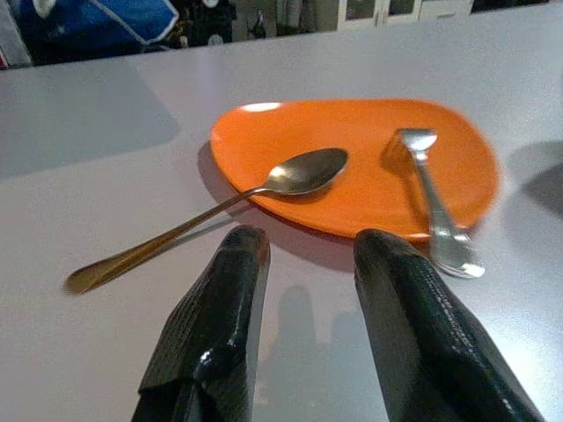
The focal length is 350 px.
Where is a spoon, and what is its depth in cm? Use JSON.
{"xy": [308, 171], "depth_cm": 21.5}
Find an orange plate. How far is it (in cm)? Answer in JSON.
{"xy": [376, 193], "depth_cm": 20.9}
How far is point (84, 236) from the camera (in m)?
0.194
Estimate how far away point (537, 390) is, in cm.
12.9
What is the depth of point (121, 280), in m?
0.168
